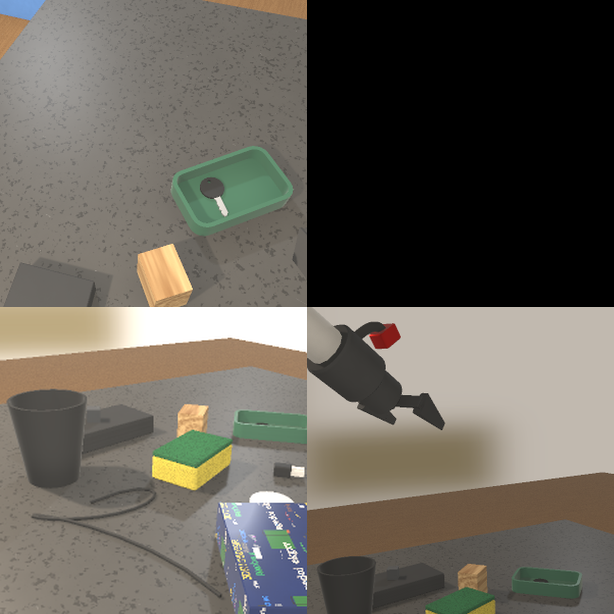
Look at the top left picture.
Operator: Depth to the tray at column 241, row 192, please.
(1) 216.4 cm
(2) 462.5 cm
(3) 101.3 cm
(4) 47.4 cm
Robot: 4
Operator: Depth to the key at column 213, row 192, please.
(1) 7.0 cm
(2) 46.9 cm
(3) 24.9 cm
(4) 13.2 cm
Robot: 2
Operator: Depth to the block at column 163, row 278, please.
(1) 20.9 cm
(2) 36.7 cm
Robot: 2
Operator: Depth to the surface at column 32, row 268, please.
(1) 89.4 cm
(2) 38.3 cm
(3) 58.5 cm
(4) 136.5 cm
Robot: 2
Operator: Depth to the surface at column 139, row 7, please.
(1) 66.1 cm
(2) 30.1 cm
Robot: 1
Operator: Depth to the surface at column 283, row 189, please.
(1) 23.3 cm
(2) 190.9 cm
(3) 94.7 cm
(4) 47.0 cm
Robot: 4
